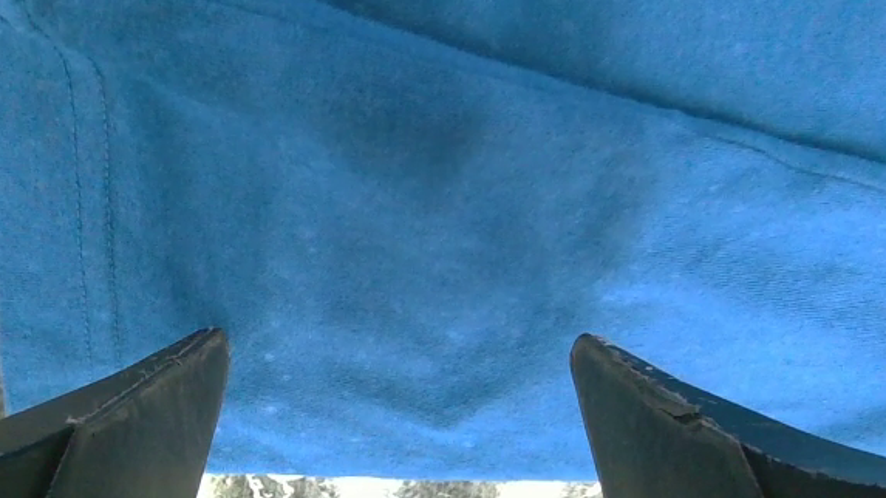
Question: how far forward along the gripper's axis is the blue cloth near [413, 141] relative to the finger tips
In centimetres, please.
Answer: 2.8

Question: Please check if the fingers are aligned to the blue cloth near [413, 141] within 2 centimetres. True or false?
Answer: false

